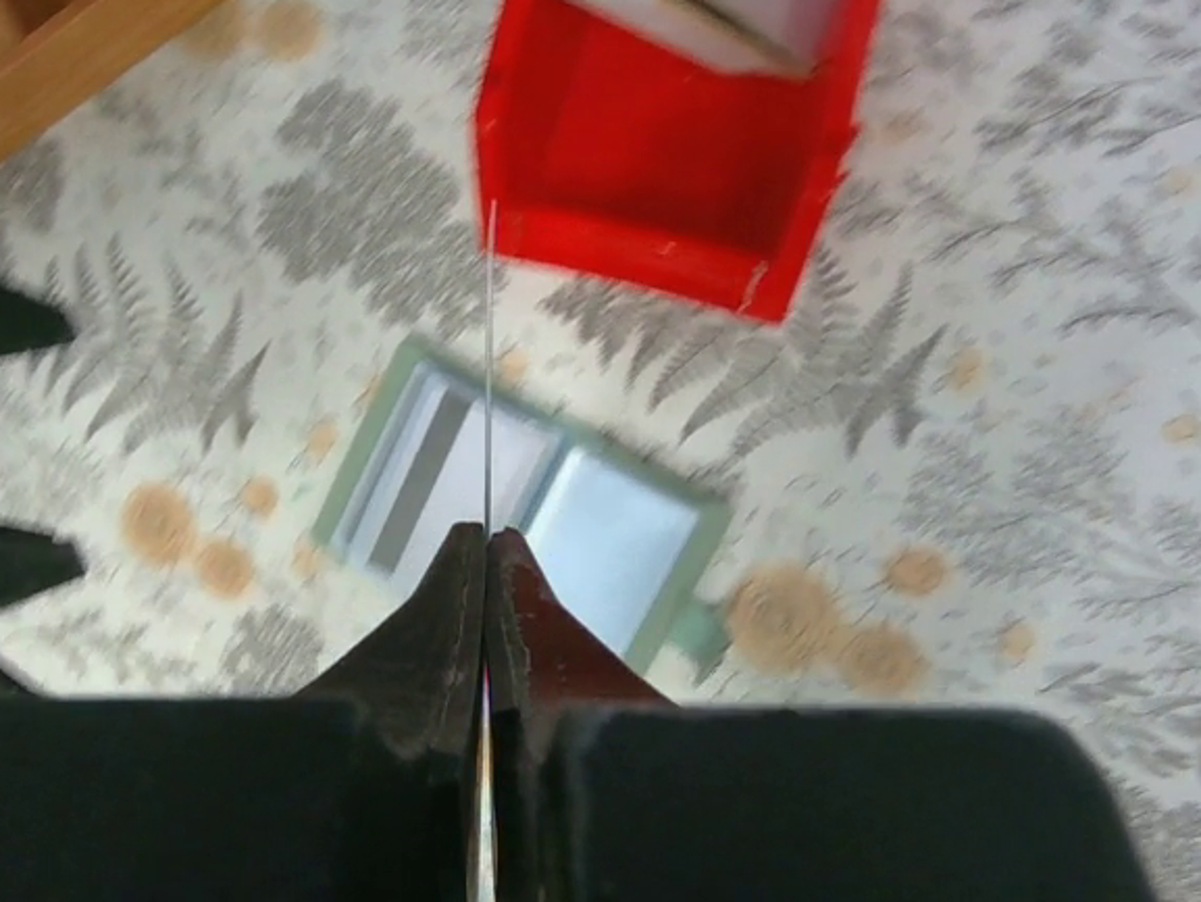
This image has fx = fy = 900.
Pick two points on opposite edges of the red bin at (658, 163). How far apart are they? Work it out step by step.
Real size: about 12.1 cm
Edges: (495, 33), (854, 125)
Size in pixels = sqrt((854 - 495)^2 + (125 - 33)^2) = 371 px
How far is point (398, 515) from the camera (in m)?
0.403
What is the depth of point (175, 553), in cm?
43.5
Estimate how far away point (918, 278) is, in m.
0.347
